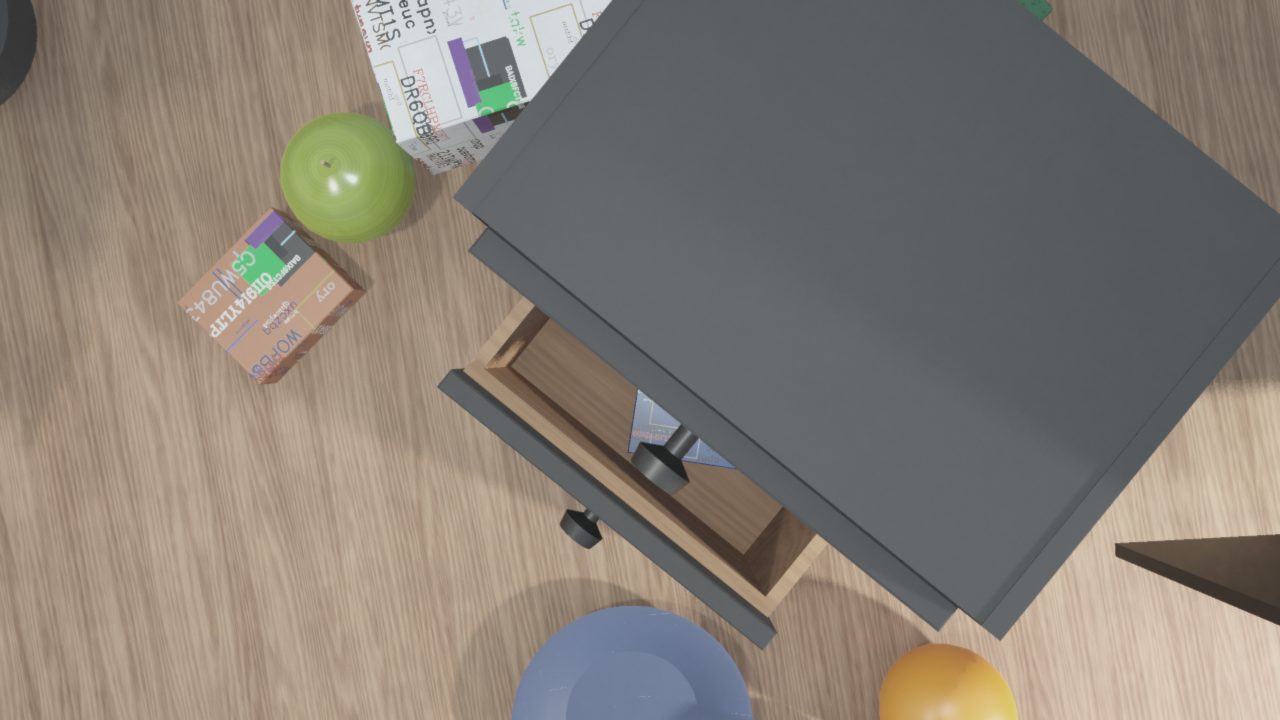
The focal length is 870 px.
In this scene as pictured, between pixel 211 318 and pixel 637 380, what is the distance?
0.374 metres

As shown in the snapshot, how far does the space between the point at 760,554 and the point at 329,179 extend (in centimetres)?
34.7

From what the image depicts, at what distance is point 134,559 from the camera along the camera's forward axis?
0.592 m

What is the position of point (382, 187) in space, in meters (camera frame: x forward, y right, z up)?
(0.527, -0.155, 0.104)

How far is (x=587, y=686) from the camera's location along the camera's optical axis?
589mm

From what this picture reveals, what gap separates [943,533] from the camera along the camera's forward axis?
11.96 inches

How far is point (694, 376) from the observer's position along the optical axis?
304 mm

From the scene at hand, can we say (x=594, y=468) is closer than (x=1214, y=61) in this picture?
Yes

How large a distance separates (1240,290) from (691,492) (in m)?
0.346

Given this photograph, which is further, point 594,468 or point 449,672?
point 449,672

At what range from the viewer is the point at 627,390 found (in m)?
0.580

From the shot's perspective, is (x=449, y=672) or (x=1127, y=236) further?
(x=449, y=672)

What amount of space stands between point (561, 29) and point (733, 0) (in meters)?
0.222

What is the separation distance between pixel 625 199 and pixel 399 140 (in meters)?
0.248

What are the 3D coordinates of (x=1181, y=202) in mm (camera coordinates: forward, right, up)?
(303, 188, 55)

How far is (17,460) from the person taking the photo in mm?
592

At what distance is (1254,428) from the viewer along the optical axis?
0.592 metres

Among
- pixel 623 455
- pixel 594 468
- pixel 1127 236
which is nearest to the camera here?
pixel 1127 236

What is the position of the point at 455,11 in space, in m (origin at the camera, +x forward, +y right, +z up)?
(0.501, -0.106, 0.200)

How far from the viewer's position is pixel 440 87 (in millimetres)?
501

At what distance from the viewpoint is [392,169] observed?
1.742 ft

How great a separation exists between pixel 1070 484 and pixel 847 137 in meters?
0.143

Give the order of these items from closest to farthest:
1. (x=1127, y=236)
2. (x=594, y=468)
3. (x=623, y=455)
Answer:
(x=1127, y=236) < (x=594, y=468) < (x=623, y=455)
